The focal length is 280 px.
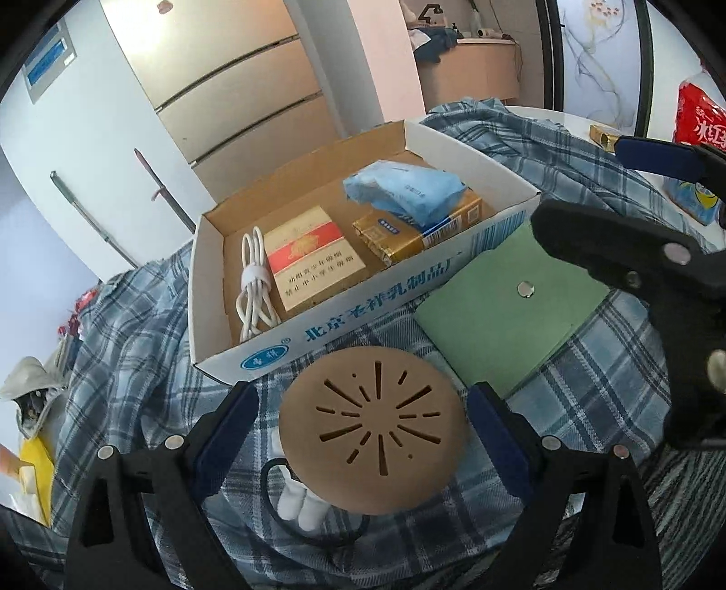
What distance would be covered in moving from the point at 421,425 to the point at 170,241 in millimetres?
1642

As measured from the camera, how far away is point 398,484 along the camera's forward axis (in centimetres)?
8.6

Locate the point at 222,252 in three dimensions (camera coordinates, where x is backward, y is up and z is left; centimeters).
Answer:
(-24.7, 5.3, 13.9)

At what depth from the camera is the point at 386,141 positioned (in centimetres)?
26.1

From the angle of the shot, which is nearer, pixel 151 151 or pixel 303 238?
pixel 303 238

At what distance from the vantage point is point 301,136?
83.9 cm

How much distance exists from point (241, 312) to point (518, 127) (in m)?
0.30

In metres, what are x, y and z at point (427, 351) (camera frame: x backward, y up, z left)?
(-0.148, -0.025, -0.035)

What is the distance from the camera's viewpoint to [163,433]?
15.1 centimetres

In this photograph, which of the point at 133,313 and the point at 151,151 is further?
the point at 151,151

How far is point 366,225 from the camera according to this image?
0.641 ft

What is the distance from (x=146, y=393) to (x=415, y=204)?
23.8 cm

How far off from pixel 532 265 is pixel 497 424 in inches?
3.78

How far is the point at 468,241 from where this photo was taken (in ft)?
0.48

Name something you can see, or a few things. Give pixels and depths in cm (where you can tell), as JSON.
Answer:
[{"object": "white cable", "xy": [254, 282]}, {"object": "tan round slotted disc", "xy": [372, 435], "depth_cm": 10.1}, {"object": "white plug", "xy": [300, 503], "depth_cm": 10.4}, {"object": "plaid cloth", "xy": [136, 346], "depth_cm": 19.7}]

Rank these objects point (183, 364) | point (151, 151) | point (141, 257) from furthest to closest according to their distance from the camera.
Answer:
point (141, 257), point (151, 151), point (183, 364)

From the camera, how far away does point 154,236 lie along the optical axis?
1176mm

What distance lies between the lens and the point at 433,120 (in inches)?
10.60
